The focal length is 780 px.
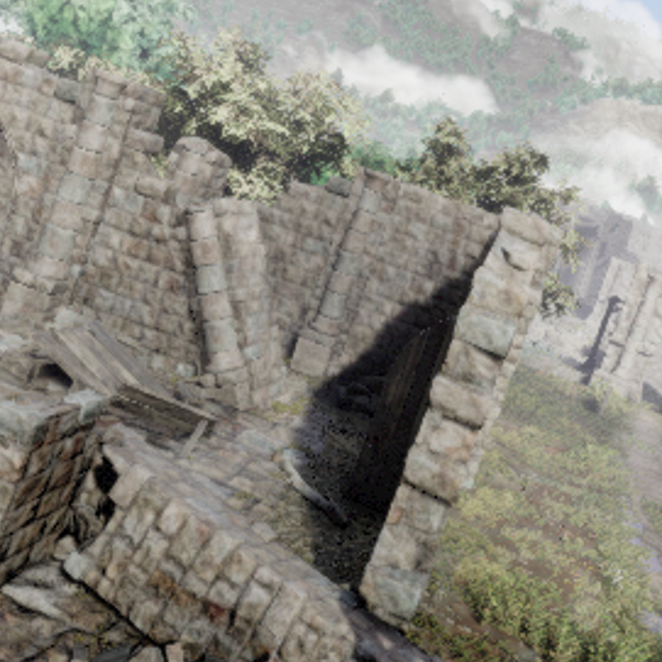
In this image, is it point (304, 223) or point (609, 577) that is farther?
point (304, 223)

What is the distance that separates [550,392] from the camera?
1191 inches

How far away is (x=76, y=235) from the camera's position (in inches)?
742

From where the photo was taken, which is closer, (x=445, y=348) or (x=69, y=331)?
(x=445, y=348)

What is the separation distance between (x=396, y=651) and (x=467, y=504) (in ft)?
24.4

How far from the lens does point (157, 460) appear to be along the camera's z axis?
34.8ft

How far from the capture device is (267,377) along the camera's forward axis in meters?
18.5

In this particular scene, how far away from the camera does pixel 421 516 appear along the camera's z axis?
392 inches

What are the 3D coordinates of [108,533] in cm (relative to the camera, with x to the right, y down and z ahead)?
(-243, 227, 961)

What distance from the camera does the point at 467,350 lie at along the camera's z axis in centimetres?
985

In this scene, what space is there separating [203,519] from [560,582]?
291 inches

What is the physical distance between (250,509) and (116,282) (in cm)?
789

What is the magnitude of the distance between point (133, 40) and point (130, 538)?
29.9 metres

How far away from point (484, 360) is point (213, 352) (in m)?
9.29

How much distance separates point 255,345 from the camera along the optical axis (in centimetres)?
1821

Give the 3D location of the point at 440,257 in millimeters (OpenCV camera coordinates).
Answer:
(3228, -2119, 21931)

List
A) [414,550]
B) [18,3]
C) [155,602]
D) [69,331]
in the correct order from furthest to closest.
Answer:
[18,3] → [69,331] → [414,550] → [155,602]

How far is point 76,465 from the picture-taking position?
33.0 ft

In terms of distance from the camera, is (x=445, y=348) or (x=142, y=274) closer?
(x=445, y=348)

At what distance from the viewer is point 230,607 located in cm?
900

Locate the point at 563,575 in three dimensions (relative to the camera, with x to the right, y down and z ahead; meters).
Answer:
(4.28, 4.41, 14.10)

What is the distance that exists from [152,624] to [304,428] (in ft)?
28.7

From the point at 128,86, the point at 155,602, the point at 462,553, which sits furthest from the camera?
the point at 128,86
